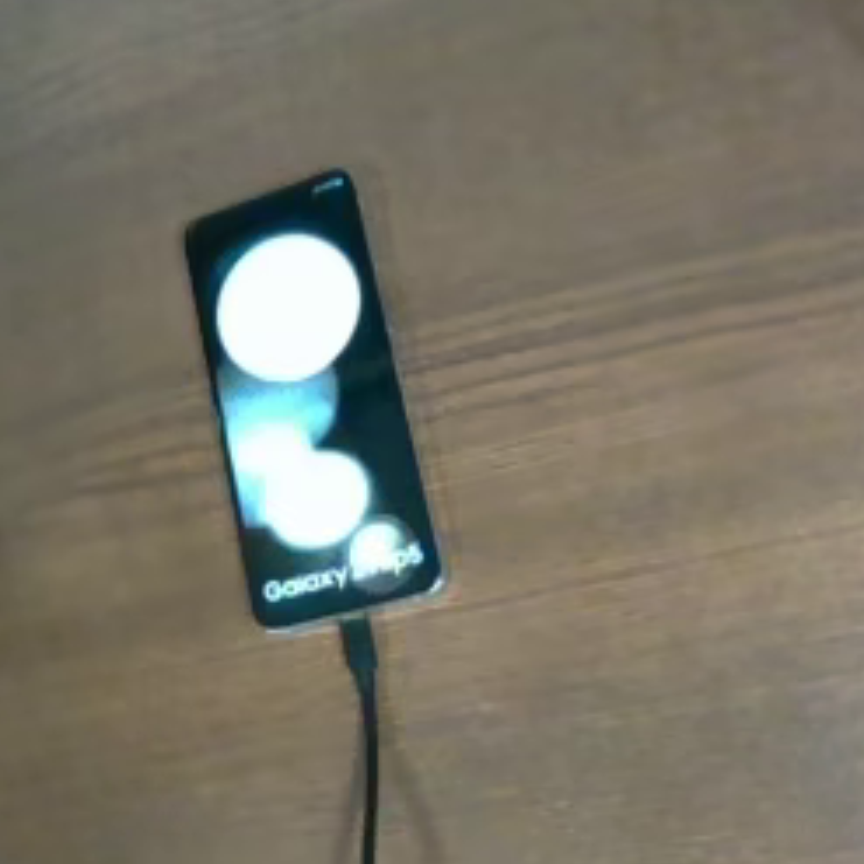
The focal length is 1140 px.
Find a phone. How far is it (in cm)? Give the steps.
Position in the image: (306, 393)
Endpoints: (257, 200), (353, 612)
Size in the image = sqrt((353 - 257)^2 + (612 - 200)^2) = 423 px
Actual size ≈ 16.7 cm
Distance from the camera = focal length * actual size / size in the image = 1140 * 16.7 / 423 = 45.0 cm
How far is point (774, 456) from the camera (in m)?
0.373
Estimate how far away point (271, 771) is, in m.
0.408
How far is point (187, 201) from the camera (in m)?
0.456
